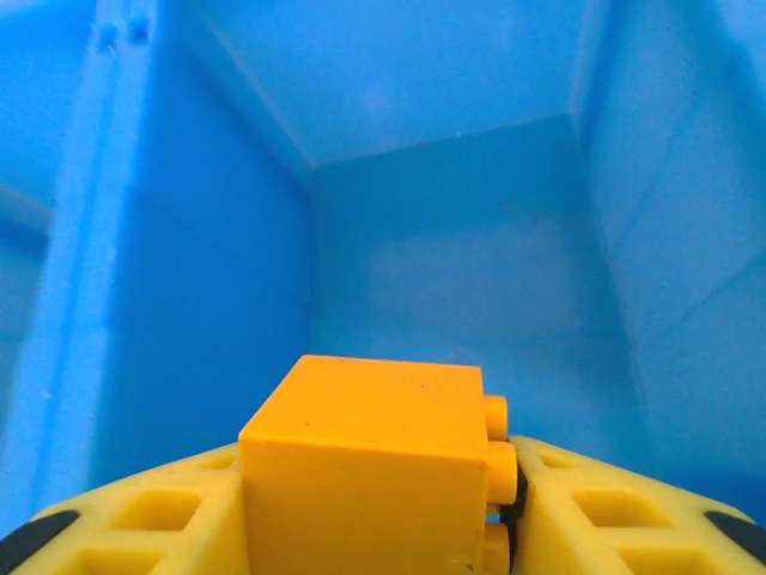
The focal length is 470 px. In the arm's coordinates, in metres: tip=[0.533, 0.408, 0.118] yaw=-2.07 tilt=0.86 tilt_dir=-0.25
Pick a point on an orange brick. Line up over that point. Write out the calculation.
Orange brick: at (365, 460)
Spot straight below the gripper: (389, 459)
Offset right in the picture ≈ 0.004 m
Offset up in the picture ≈ 0.000 m
Picture right, in the arm's axes = (cos(yaw), sin(yaw)) = (cos(-2.07), sin(-2.07)) = (-0.479, -0.878)
Picture up, in the arm's axes = (-sin(yaw), cos(yaw)) = (0.878, -0.479)
Move = offset right * picture right + offset up * picture up = 0.004 * (-0.479, -0.878) + 0.000 * (0.878, -0.479) = (-0.002, -0.004) m
Goal = tip + move = (0.533, 0.408) + (-0.002, -0.004) = (0.531, 0.404) m
Distance to move = sqrt((-0.002)^2 + (-0.004)^2) = 0.004 m
Lined up to begin with (within 0.02 m)? 0.004 < 0.02, so yes
